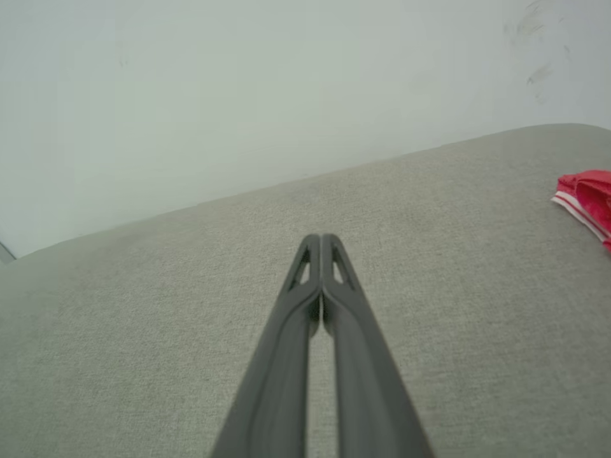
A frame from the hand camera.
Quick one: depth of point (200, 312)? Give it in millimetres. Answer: Approx. 287 millimetres.
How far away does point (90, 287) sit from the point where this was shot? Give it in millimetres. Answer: Approx. 390 millimetres.
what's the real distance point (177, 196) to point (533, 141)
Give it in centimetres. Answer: Approx. 70.8 centimetres.
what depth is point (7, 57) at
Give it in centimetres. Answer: Approx. 62.7 centimetres.
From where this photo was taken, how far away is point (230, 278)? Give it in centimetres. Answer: Approx. 31.4 centimetres.
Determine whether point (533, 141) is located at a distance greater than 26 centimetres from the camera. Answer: Yes.
